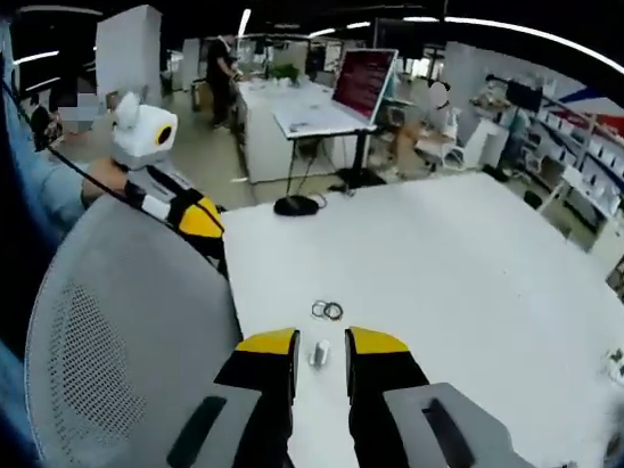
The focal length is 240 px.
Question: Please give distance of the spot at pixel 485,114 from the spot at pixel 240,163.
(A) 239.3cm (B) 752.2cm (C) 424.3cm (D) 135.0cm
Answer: (C) 424.3cm

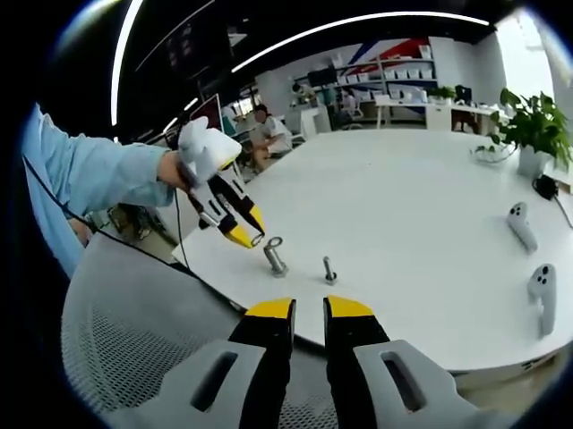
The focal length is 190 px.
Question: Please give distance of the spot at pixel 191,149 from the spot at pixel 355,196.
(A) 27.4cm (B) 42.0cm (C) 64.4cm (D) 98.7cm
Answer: (B) 42.0cm

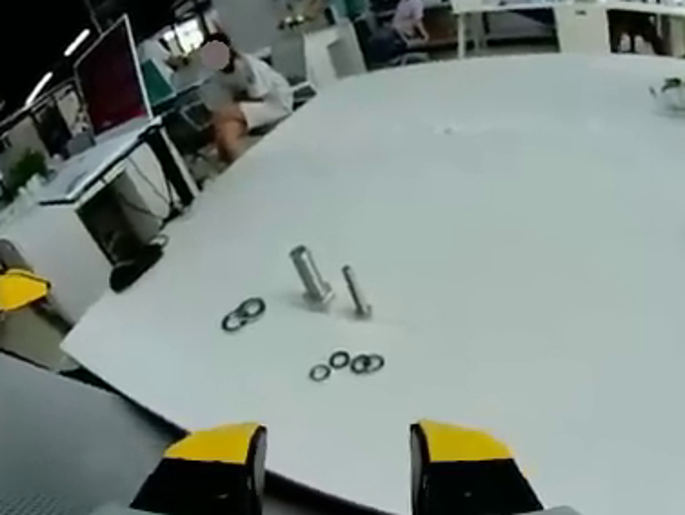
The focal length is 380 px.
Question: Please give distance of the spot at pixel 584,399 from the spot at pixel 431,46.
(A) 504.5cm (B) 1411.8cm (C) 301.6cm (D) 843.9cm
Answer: (A) 504.5cm

